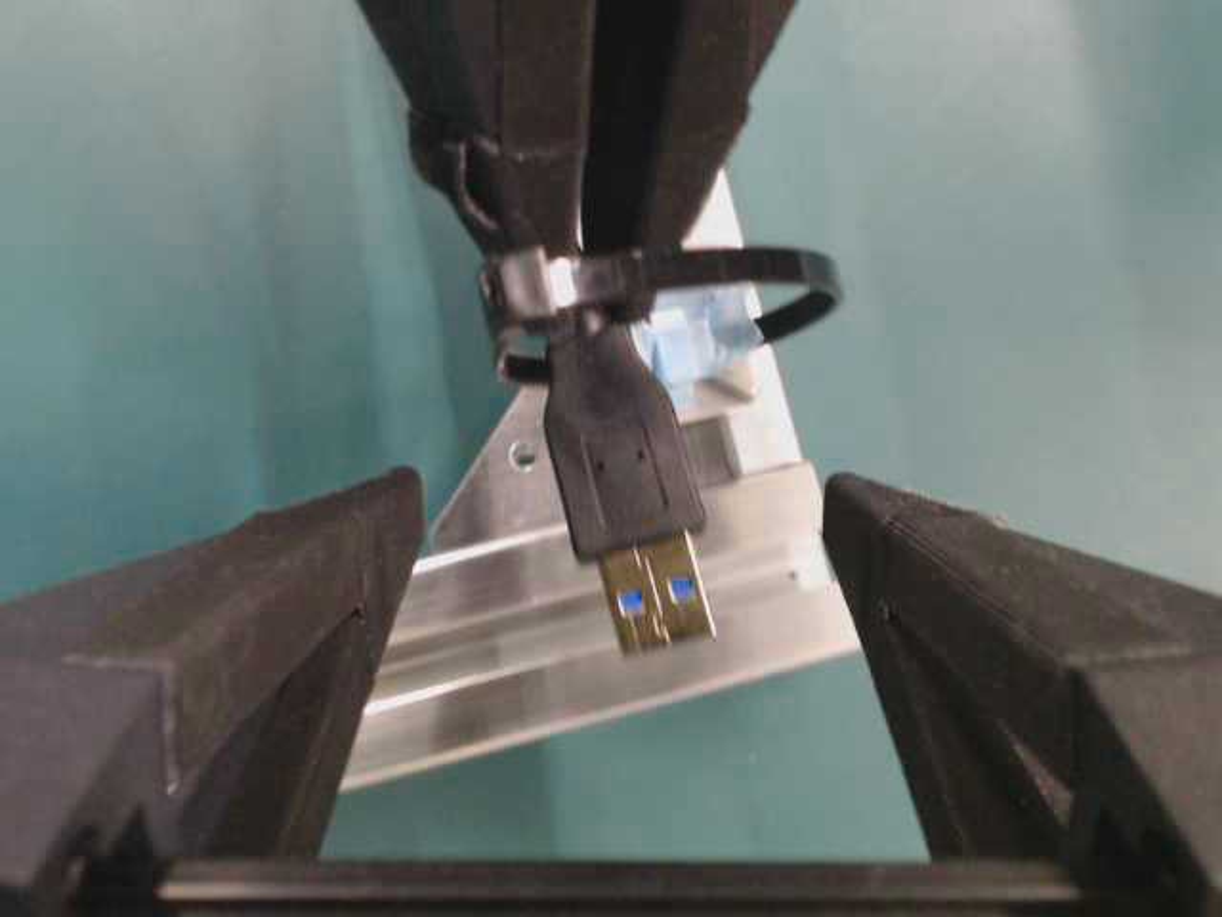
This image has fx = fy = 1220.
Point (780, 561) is 2.1 cm above the table.
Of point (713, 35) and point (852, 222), point (713, 35) is higher.
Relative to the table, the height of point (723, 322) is 3.7 cm.
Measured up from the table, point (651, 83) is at 9.1 cm.
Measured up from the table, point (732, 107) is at 8.6 cm.
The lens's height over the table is 21.3 cm.
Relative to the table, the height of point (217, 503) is 0.0 cm.
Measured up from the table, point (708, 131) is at 8.5 cm.
